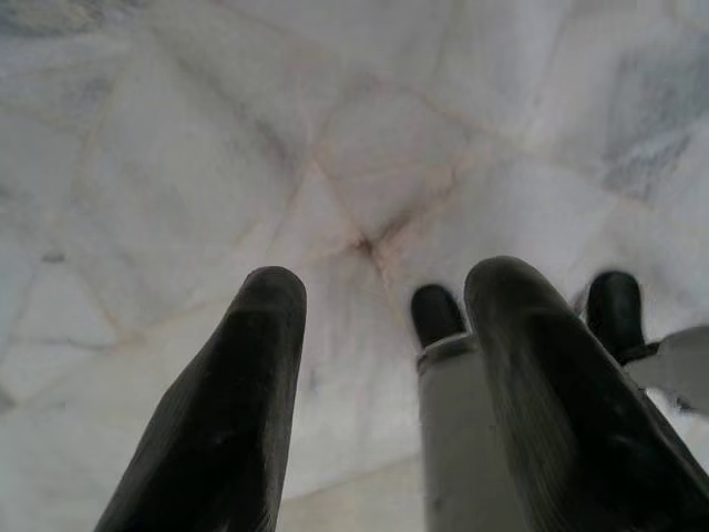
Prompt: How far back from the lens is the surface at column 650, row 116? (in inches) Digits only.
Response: 24.8

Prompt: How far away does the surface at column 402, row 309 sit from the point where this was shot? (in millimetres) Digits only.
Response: 654

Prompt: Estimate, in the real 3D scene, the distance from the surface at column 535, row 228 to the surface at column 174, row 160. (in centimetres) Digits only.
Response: 52.9

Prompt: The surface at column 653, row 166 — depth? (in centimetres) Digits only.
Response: 63.4

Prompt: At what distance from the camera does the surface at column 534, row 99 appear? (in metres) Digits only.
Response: 0.632

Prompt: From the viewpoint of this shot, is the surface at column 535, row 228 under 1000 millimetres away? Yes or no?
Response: Yes

